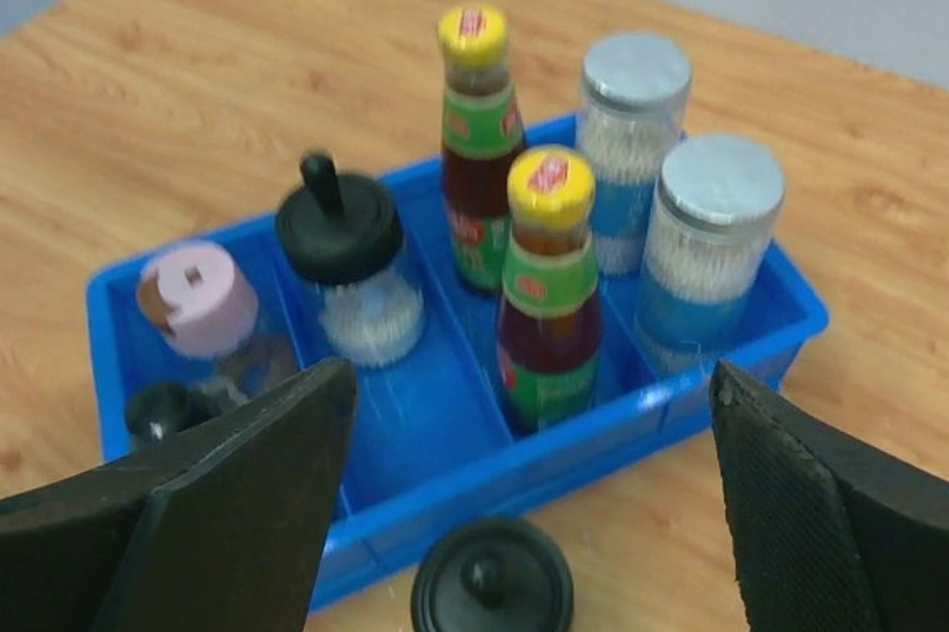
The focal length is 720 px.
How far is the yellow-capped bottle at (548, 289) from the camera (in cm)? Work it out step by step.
True size ≈ 4.0 cm
Opposite edges: (502, 289), (596, 289)
Apparent size = 596 - 502 = 94 px
Depth = focal length × true size / apparent size = 720 × 4.0 / 94 = 30.6 cm
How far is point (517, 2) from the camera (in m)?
0.666
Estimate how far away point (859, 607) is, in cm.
7.3
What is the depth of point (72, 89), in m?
0.597
